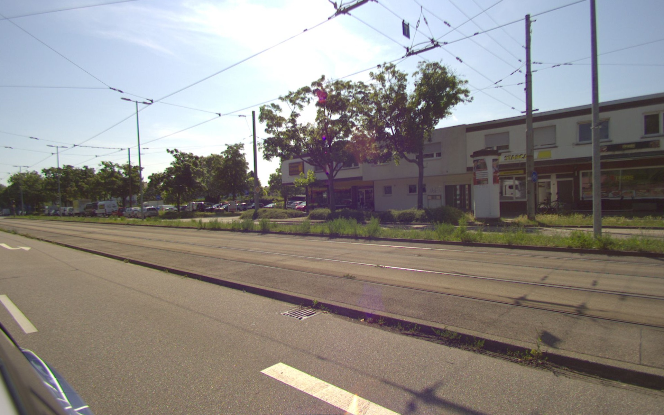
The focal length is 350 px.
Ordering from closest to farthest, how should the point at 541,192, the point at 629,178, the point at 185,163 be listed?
1. the point at 629,178
2. the point at 541,192
3. the point at 185,163

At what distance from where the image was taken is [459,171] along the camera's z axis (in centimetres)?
2761

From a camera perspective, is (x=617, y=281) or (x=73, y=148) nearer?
(x=617, y=281)

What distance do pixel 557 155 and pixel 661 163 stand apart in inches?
220

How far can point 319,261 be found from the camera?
28.1ft

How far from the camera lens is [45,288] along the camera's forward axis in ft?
22.2

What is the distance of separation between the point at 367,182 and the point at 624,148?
20485mm

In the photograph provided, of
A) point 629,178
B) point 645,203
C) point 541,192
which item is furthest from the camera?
point 541,192

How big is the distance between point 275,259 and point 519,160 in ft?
73.7

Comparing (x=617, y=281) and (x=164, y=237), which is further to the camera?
(x=164, y=237)

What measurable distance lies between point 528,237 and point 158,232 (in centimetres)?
1986

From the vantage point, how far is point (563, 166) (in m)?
24.8

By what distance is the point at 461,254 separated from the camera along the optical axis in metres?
8.94

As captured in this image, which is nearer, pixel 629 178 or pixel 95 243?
pixel 95 243

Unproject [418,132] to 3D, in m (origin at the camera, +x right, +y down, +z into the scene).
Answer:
(6.39, -5.01, 24.15)

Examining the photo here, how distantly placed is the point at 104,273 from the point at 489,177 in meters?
18.9

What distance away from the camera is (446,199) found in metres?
30.8

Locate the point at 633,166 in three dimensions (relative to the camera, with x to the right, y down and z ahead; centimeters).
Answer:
(1984, -248, 2233)

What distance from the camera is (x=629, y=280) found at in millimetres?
5689

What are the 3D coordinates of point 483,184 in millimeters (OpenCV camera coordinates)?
(9067, -1197, 19915)

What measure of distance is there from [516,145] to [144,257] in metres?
24.8

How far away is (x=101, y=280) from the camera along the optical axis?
298 inches

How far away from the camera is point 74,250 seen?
1367cm
